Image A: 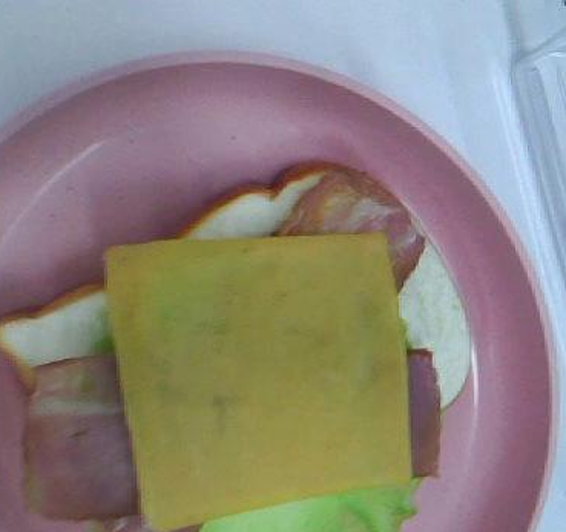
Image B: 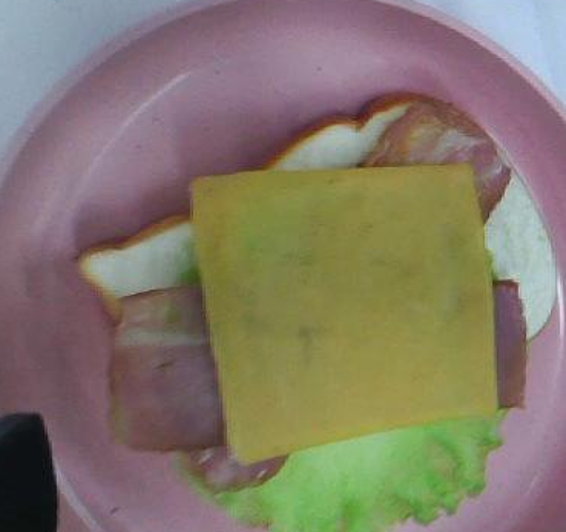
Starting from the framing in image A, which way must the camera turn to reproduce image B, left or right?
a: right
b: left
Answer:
b
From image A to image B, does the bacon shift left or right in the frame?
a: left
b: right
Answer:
b
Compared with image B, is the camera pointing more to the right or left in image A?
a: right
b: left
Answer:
a
